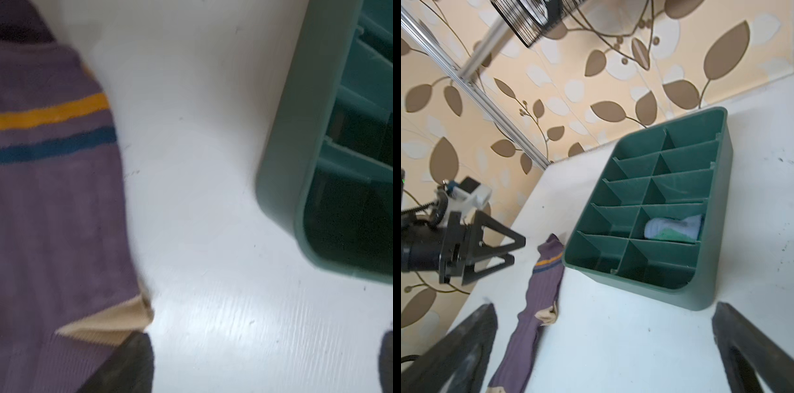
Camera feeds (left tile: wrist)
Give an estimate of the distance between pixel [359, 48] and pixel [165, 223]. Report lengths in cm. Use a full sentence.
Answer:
Measured in 3D, the distance from pixel [359, 48] to pixel [165, 223] is 16.5 centimetres.
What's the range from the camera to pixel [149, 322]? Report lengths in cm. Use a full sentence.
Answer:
The z-distance from the camera to pixel [149, 322] is 21.7 centimetres.
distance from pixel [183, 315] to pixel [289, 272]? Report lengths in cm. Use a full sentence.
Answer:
The distance of pixel [183, 315] from pixel [289, 272] is about 8.8 centimetres.
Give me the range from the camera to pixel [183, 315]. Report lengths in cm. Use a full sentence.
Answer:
Pixel [183, 315] sits 24.1 centimetres from the camera.
